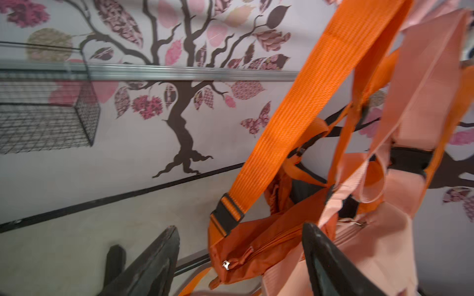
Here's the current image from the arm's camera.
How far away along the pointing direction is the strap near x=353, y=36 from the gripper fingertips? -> 10 cm
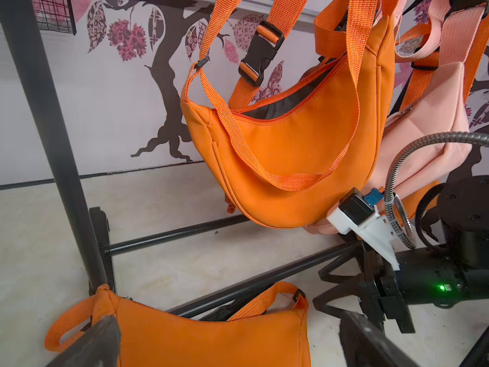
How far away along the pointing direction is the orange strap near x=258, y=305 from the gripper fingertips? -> 21 cm
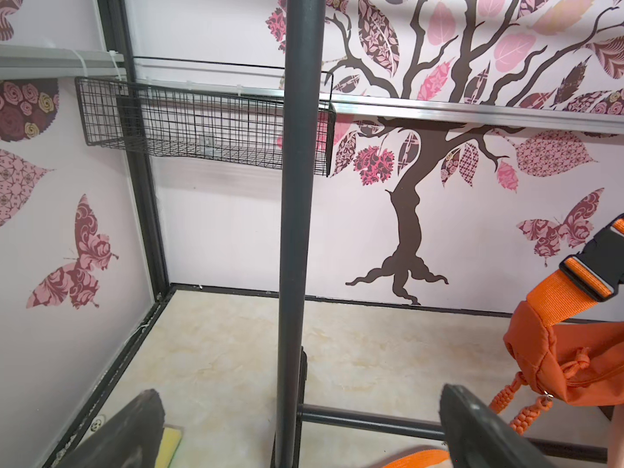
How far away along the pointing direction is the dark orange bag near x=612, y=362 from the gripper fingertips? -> 11 cm
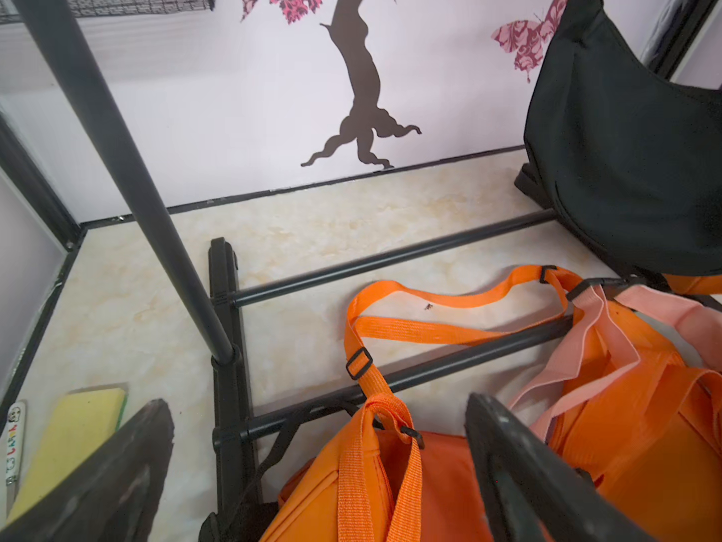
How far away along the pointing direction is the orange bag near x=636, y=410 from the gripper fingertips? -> 15 cm
